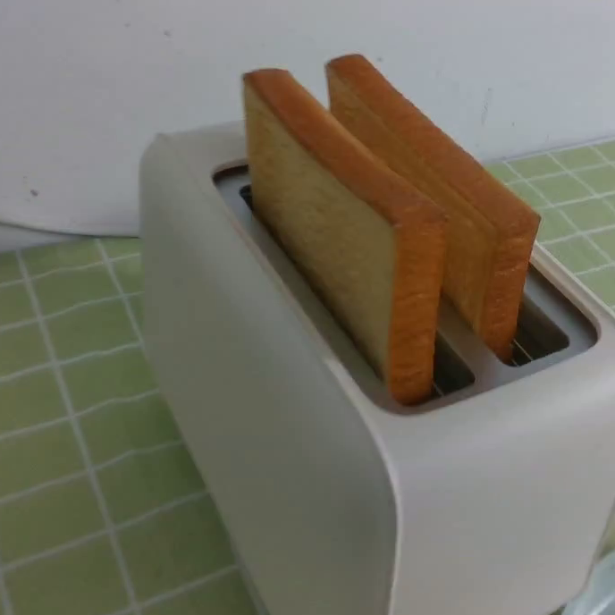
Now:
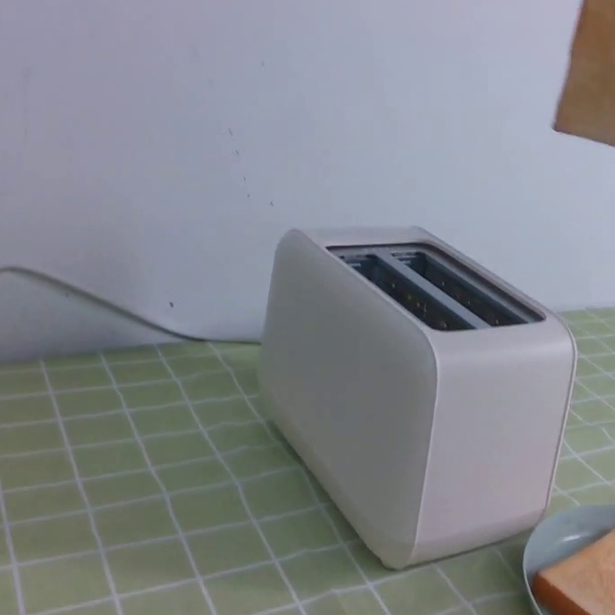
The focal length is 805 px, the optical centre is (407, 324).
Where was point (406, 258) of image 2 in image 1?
hidden
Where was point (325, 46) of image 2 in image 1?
out of view
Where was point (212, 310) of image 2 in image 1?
[96, 195]
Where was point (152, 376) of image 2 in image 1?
[7, 316]
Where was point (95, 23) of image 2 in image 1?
out of view
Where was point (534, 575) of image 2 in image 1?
out of view
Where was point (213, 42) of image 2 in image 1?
out of view
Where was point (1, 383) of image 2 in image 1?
out of view
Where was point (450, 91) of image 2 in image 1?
out of view
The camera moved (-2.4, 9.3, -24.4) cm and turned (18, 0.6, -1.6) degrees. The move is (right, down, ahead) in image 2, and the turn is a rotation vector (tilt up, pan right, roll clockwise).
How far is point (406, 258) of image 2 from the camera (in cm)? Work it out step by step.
In image 1: hidden, so can't triangulate
Depth by eye ≈ 61.5 cm
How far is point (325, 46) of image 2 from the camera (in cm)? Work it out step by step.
In image 1: out of view, so can't triangulate
Depth by eye ≈ 73.3 cm
